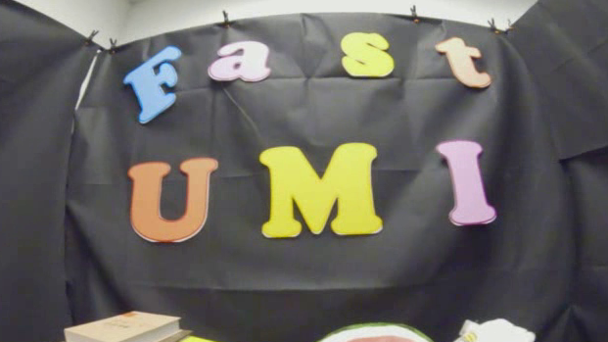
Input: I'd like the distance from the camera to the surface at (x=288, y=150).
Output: 979 mm.
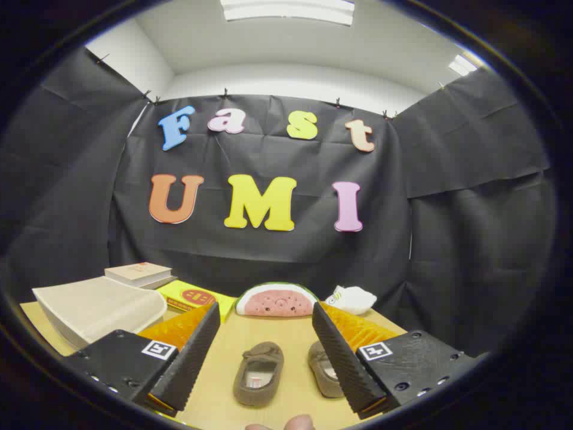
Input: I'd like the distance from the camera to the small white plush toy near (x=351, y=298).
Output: 601 mm.
